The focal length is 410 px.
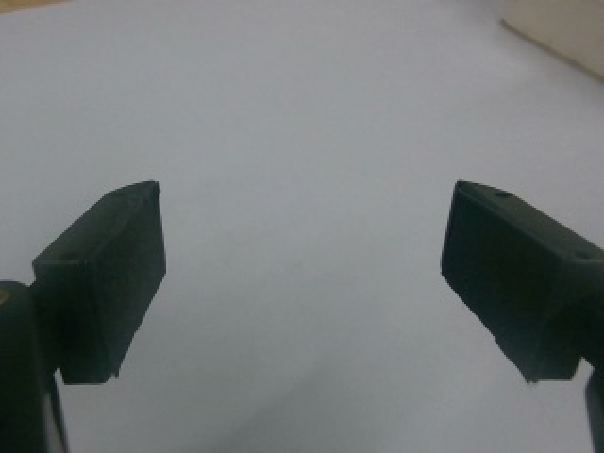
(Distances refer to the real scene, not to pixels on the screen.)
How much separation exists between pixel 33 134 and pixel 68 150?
2.5 centimetres

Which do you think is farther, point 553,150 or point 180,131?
point 553,150

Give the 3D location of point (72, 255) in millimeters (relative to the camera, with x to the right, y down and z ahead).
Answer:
(-40, 5, 69)

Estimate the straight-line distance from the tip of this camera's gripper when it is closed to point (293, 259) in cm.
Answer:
8.4

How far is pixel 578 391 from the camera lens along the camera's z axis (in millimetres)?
169

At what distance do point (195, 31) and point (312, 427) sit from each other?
284mm

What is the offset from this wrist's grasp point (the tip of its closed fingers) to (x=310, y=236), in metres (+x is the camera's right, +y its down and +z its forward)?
(0.005, 0.010, 0.091)

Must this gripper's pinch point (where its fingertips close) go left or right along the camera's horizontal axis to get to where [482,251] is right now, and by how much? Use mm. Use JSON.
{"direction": "right", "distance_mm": 42}

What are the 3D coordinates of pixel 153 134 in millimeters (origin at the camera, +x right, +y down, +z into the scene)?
(-85, -52, 230)

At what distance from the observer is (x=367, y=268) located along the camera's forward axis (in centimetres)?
19.2

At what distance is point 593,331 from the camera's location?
0.075 m

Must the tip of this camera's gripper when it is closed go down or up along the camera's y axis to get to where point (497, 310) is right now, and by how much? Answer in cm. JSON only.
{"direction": "down", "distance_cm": 2.3}

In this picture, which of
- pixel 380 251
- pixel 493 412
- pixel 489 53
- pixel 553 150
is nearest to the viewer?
pixel 493 412

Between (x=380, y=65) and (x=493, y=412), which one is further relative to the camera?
(x=380, y=65)

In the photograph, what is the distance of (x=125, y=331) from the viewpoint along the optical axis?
0.081 meters

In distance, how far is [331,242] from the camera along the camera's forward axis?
0.199 m

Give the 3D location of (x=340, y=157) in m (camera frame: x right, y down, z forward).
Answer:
(0.022, -0.040, 0.237)

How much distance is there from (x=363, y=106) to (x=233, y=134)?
90 mm

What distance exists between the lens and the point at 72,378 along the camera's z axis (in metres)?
0.074

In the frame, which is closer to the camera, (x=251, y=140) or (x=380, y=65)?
(x=251, y=140)

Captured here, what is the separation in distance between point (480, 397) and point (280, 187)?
5.14 inches

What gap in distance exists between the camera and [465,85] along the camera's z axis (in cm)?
30.1

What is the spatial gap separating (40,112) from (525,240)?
255mm

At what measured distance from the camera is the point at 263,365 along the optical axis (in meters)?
0.158

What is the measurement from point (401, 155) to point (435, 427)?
0.484 feet

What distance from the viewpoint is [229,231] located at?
19.5 centimetres

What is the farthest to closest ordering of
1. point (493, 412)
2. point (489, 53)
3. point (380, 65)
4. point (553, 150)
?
point (489, 53) → point (380, 65) → point (553, 150) → point (493, 412)
